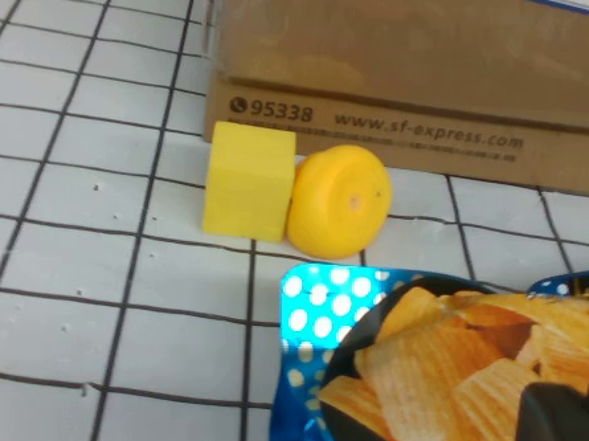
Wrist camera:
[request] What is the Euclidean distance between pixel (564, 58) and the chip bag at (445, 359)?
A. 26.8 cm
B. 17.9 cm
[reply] B
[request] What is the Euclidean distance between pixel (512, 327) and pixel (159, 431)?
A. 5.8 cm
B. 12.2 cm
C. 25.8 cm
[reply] B
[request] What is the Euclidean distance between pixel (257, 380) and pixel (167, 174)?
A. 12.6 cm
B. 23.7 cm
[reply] A
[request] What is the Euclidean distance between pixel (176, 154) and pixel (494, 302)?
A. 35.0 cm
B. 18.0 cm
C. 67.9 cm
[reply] B
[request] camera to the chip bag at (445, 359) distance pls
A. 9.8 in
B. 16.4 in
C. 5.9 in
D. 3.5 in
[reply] A
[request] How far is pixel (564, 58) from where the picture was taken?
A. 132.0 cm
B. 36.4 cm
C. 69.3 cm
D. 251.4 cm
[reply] B
